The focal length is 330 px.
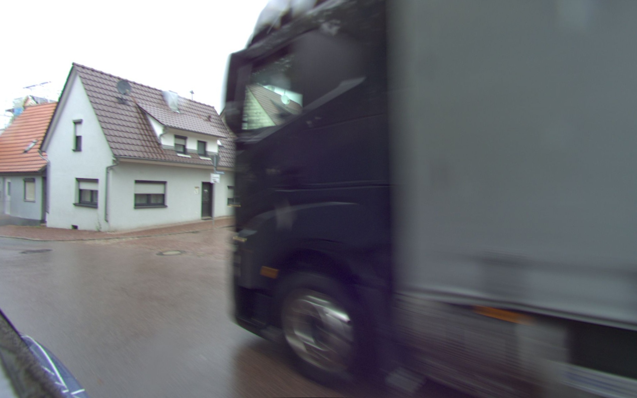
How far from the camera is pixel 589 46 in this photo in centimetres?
142

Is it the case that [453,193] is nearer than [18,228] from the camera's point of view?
Yes

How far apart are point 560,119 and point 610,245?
556 mm

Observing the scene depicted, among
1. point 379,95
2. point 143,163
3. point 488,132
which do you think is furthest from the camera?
point 143,163

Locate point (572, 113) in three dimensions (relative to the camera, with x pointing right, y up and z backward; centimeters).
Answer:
(115, 36, -148)

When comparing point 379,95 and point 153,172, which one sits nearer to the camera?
point 379,95

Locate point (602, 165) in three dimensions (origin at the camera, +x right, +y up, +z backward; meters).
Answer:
(1.22, 0.13, -1.40)

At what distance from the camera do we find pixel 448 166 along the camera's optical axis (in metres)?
1.85

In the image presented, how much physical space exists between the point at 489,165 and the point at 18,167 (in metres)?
23.9

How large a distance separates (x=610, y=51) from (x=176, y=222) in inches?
679

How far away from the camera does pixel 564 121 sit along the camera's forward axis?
1483mm

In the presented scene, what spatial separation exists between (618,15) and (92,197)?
17.4 meters

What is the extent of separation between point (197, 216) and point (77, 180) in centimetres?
551

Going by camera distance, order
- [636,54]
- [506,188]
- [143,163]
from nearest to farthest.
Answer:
[636,54], [506,188], [143,163]

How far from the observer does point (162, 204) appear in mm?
16005

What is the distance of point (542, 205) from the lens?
1542 mm

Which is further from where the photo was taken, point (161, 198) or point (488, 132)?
point (161, 198)

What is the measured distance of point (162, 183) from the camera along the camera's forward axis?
623 inches

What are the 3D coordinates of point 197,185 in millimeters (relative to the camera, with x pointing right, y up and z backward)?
(-6173, 661, -17564)

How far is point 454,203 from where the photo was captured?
6.08 feet

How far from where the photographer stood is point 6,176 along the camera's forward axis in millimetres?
18725

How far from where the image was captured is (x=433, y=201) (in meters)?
1.94

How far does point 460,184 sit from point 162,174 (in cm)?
1606
